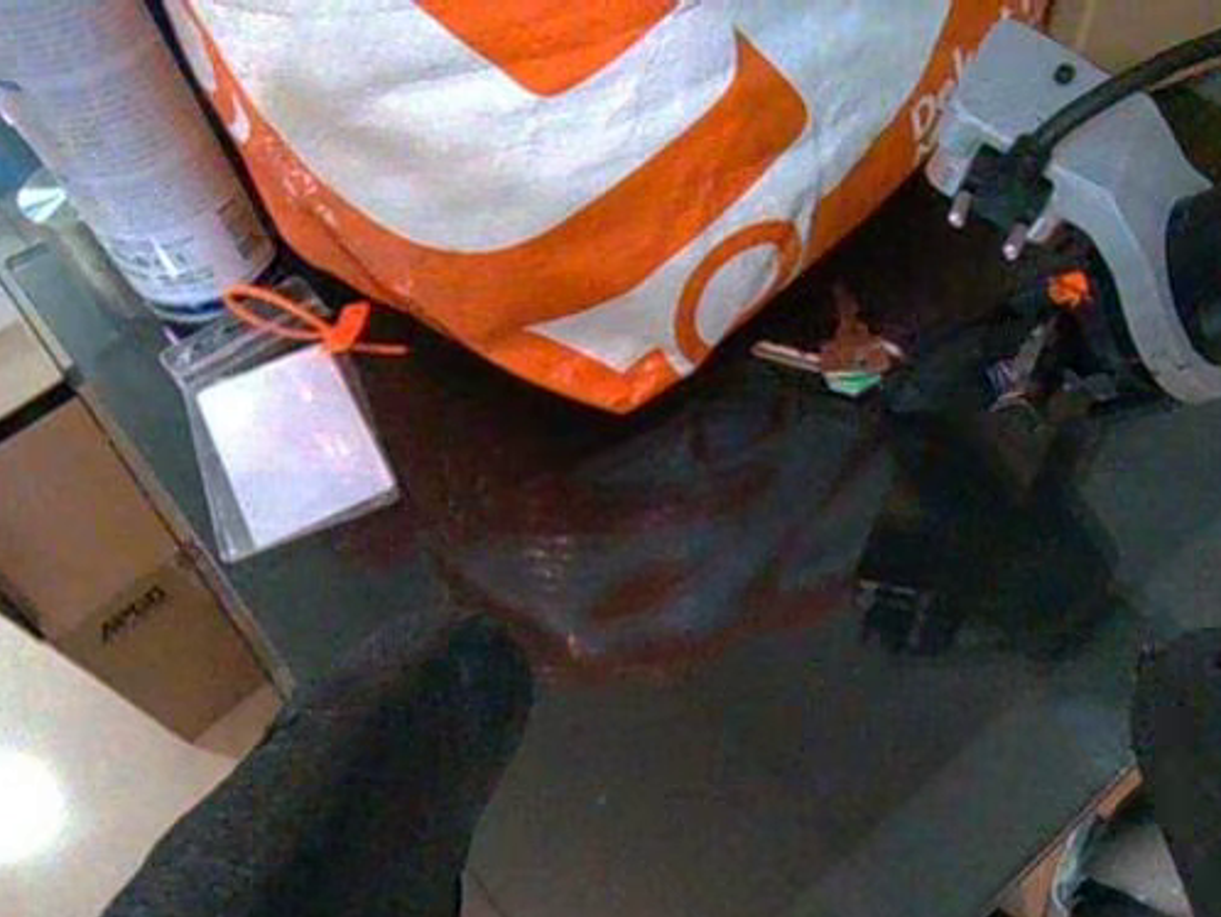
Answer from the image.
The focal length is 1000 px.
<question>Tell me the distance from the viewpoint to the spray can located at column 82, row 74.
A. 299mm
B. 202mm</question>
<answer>A</answer>
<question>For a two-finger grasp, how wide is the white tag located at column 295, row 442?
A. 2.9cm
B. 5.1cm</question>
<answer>B</answer>
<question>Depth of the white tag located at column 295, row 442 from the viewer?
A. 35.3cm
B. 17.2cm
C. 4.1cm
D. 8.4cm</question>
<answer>A</answer>
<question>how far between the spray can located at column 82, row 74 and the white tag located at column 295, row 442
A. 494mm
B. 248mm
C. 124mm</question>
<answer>C</answer>
